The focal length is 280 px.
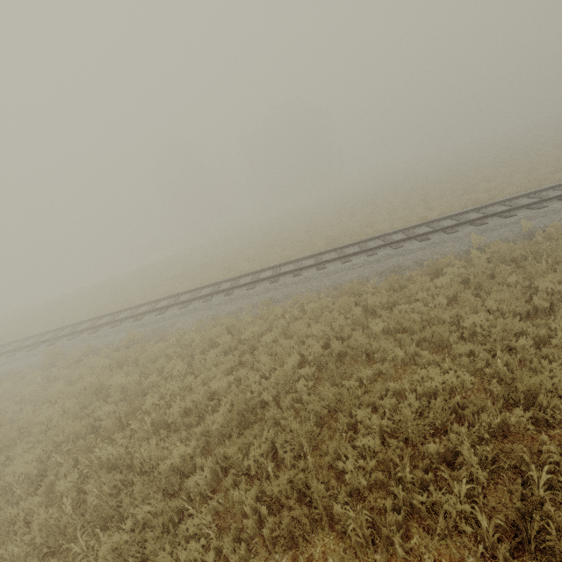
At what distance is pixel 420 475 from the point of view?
155 inches

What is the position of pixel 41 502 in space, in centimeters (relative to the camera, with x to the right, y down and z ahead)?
(-496, 460, 582)

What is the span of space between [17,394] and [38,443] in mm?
4425

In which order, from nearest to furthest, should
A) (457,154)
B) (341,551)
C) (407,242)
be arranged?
(341,551) < (407,242) < (457,154)

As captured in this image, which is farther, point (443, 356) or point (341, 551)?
point (443, 356)

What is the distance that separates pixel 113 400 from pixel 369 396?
24.4ft

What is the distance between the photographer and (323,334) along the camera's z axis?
25.7ft

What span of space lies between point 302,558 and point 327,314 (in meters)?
5.51

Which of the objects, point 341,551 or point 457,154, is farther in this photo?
point 457,154

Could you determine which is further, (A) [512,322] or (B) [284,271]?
(B) [284,271]

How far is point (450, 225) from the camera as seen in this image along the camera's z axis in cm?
1155

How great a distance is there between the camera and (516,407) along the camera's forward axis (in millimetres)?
4691

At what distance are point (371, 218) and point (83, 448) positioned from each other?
19.3m

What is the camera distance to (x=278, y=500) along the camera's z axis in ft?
14.6

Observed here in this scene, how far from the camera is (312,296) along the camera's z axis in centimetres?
1064

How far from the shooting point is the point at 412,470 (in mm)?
4000

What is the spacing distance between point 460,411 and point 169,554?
496 cm

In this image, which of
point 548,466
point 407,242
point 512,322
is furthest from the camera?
point 407,242

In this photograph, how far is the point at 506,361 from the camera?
5.34 m

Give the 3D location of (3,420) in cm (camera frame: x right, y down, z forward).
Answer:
(-846, 424, 855)

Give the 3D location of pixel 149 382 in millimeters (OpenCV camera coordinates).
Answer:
(-4267, 3296, 9133)
